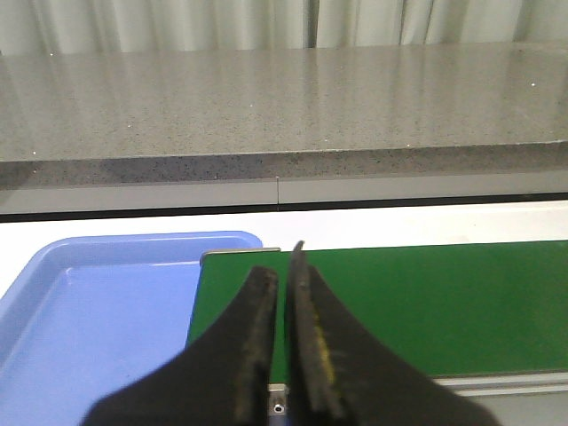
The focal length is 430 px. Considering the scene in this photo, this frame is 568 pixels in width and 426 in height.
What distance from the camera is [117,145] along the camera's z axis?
61.0 centimetres

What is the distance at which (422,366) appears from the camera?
31.8 cm

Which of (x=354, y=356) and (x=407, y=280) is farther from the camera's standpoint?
(x=407, y=280)

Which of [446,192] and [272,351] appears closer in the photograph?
[272,351]

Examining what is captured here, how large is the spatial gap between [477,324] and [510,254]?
0.108 meters

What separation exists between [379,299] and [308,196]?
27.1cm

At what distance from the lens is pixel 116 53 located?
1117 millimetres

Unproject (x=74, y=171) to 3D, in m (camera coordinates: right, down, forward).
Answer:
(-0.283, -0.029, 0.588)

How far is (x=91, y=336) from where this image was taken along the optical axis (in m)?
0.434

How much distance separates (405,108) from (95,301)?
1.778 feet

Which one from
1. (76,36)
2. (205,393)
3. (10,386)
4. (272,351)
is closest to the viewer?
(205,393)

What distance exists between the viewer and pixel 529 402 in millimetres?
331

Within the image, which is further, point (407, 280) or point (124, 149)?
point (124, 149)

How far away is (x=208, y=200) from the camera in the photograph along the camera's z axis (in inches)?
24.72

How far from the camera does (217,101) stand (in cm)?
77.4

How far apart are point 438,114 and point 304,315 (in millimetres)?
675

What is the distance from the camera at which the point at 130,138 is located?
632 millimetres

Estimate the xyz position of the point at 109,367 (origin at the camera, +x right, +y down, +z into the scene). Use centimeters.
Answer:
(-16.0, 16.0, 40.2)

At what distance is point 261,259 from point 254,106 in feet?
1.284

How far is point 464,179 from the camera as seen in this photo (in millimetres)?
618

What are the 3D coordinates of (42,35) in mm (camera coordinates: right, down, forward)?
(-613, -397, 1109)

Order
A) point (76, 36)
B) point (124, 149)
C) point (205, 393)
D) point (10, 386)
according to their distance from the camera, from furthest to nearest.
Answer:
point (76, 36)
point (124, 149)
point (10, 386)
point (205, 393)

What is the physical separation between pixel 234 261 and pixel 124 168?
254mm
